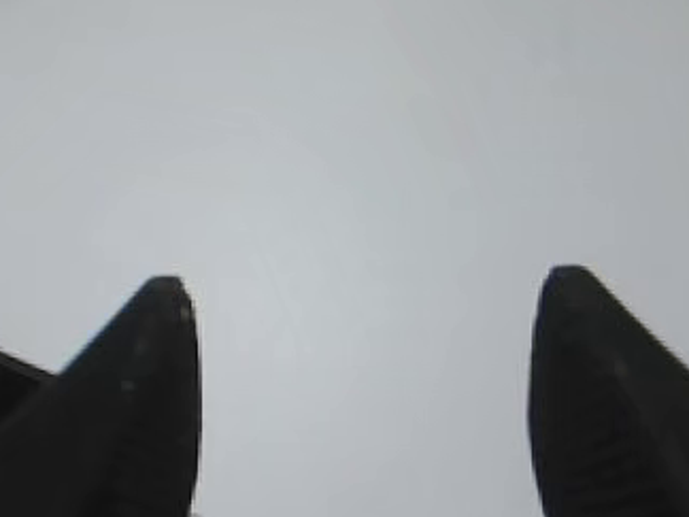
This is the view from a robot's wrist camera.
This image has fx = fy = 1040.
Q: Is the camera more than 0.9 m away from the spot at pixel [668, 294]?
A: No.
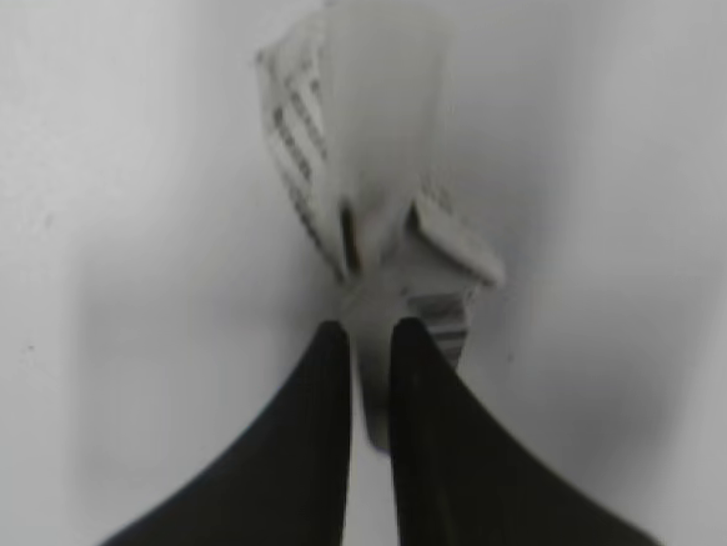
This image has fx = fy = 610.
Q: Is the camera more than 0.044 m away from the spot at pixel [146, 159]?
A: Yes.
